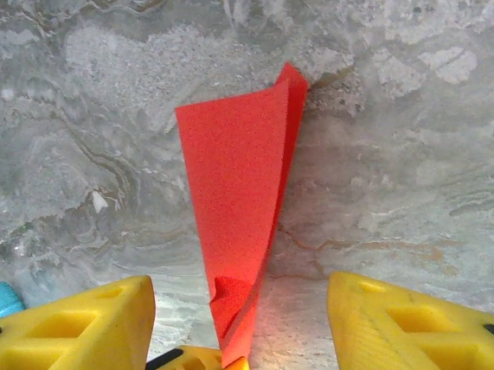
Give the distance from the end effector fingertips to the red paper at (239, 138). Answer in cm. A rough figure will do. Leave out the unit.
9

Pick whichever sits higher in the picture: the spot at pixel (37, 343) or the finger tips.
the finger tips

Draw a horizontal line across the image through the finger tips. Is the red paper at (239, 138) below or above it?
above

